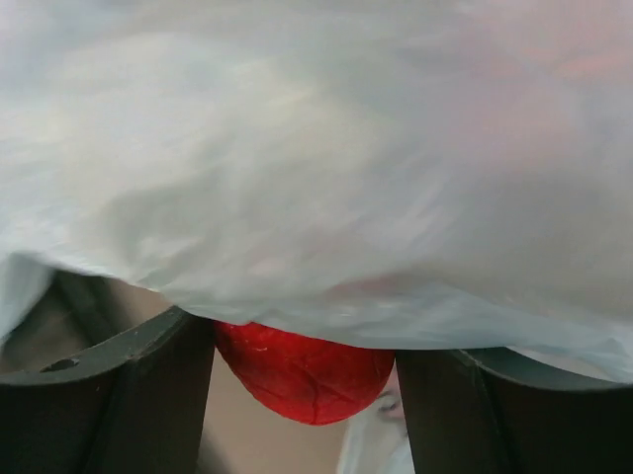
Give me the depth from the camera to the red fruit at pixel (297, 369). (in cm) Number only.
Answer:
11.3
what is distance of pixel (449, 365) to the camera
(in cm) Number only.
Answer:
8.6
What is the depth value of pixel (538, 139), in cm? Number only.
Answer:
18.2
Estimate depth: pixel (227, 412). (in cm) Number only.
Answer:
22.7
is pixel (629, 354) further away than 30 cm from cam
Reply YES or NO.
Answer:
NO
